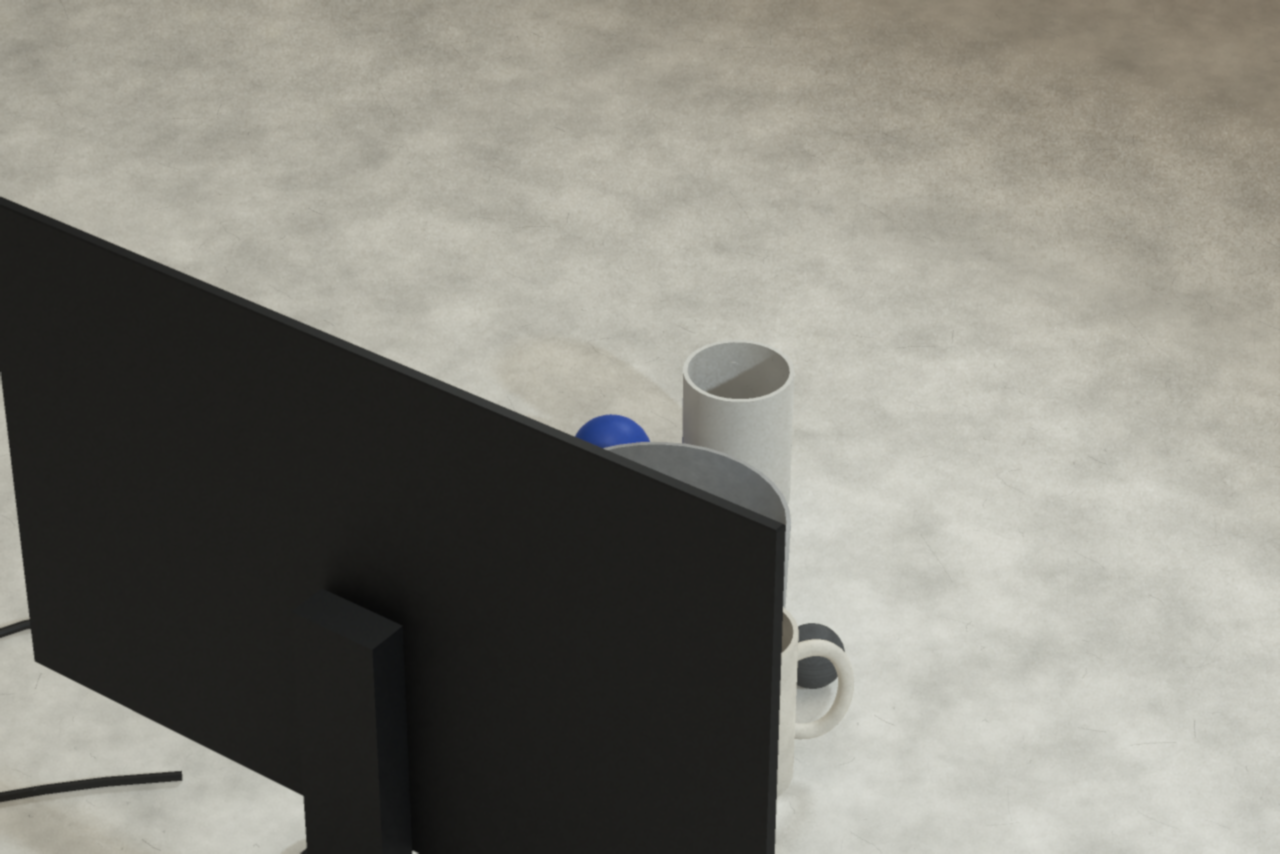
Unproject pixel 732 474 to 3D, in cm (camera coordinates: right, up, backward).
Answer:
(6.0, -3.1, -232.6)

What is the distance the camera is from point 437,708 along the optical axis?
6.209 feet

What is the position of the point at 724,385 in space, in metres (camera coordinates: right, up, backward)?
(0.058, 0.028, -2.438)

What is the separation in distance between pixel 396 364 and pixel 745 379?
67.5 cm

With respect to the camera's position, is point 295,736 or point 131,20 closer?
point 295,736

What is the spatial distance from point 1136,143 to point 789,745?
84.1 cm

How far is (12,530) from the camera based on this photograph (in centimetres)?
241.3

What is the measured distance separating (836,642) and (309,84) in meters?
0.871

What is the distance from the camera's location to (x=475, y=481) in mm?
1787

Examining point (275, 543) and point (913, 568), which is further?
point (913, 568)

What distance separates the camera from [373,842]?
6.357 ft

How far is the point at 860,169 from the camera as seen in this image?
2.808 metres

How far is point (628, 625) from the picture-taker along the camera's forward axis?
1769mm

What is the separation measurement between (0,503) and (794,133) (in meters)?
0.753

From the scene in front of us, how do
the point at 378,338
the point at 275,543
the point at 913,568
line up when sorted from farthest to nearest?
the point at 378,338 → the point at 913,568 → the point at 275,543

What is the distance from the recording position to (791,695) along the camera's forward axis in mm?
2157

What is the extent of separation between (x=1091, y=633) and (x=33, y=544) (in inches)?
27.62

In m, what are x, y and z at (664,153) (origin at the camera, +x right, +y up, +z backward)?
(0.019, 0.216, -2.827)

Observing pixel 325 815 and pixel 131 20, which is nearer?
pixel 325 815

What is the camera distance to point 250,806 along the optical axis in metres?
2.181

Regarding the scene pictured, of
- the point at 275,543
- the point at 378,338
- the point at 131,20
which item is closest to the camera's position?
the point at 275,543

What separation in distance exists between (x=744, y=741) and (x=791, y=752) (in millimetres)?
433

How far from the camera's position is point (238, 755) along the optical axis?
2022 mm
